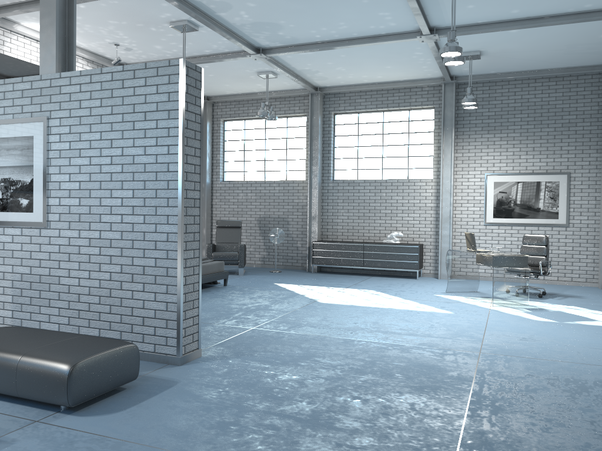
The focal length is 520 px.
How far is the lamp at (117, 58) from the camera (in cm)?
861.4
